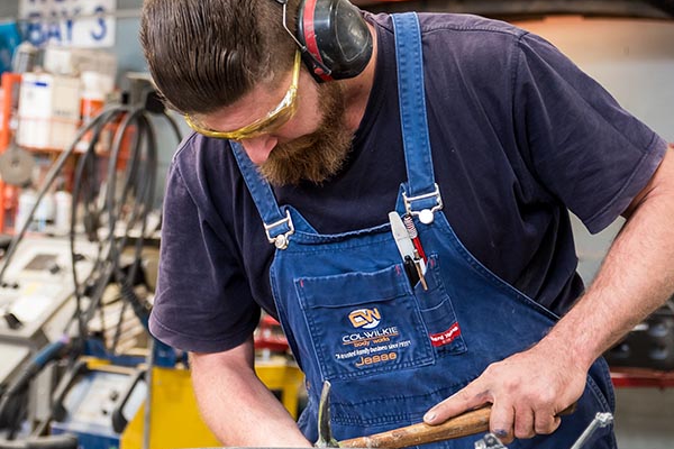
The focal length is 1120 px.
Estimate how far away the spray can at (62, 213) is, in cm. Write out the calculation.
Edge pixels: (62, 190), (62, 235)
Physical span ≈ 18.2 cm
Span in pixels = 235 - 190 = 45 px
Depth = focal length * physical span / span in pixels = 1120 * 18.2 / 45 = 453.0 cm
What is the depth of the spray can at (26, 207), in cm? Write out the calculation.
Edge pixels: (30, 188), (15, 233)
Physical span ≈ 19.4 cm
Span in pixels = sqrt((30 - 15)^2 + (233 - 188)^2) = 47 px
Depth = focal length * physical span / span in pixels = 1120 * 19.4 / 47 = 462.3 cm
